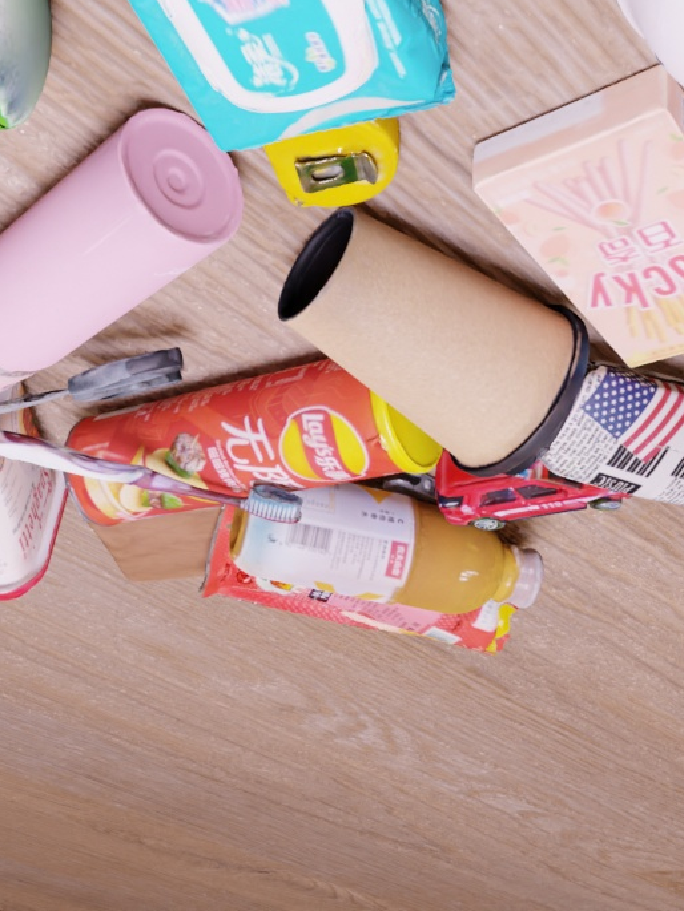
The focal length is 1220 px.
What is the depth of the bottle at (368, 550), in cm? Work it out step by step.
Edges: (234, 521), (542, 574)
Actual size across the line of sight ≈ 19.1 cm
Size in the image = √((542 - 234)² + (574 - 521)²) = 313 px
Distance from the camera = focal length × actual size / size in the image = 1220 × 19.1 / 313 = 74.4 cm
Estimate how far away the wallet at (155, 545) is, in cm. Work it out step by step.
Edges: (93, 529), (219, 512)
Actual size across the line of sight ≈ 9.1 cm
Size in the image = √((219 - 93)² + (529 - 512)²) = 127 px
Distance from the camera = focal length × actual size / size in the image = 1220 × 9.1 / 127 = 87.4 cm
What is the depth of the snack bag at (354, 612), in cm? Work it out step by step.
Edges: (209, 552), (515, 614)
Actual size across the line of sight ≈ 21.1 cm
Size in the image = √((515 - 209)² + (614 - 552)²) = 312 px
Distance from the camera = focal length × actual size / size in the image = 1220 × 21.1 / 312 = 82.5 cm
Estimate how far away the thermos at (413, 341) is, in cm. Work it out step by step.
Edges: (286, 280), (566, 419)
Actual size across the line of sight ≈ 14.7 cm
Size in the image = √((566 - 286)² + (419 - 280)²) = 313 px
Distance from the camera = focal length × actual size / size in the image = 1220 × 14.7 / 313 = 57.3 cm
